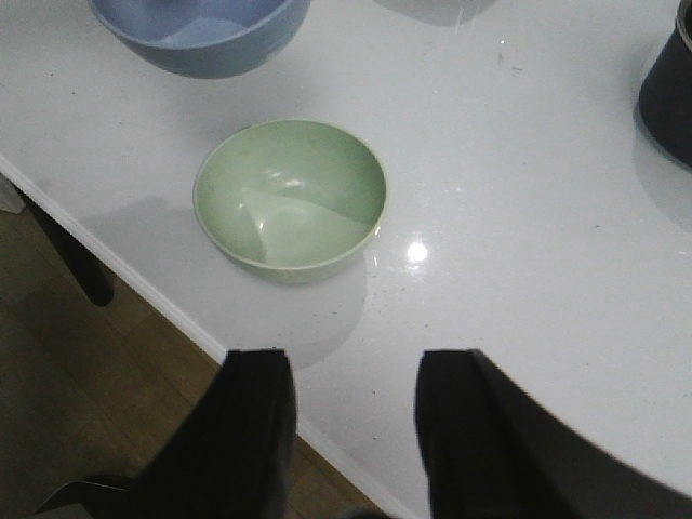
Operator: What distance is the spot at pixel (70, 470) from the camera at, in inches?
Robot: about 40.4 inches
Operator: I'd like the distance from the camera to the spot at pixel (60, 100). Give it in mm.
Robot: about 486 millimeters
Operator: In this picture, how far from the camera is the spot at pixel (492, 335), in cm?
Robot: about 37.4 centimeters
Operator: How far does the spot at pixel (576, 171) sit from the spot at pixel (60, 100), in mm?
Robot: about 462 millimeters
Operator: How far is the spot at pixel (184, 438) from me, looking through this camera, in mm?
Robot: about 85 millimeters
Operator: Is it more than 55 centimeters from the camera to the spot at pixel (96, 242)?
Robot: no
